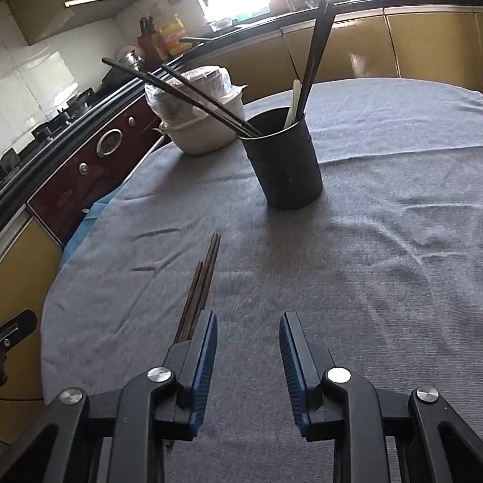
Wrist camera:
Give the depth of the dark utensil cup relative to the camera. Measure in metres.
Roughly 0.309 m.
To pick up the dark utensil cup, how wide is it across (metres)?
Roughly 0.072 m.
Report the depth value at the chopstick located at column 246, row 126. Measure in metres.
Roughly 0.332 m.
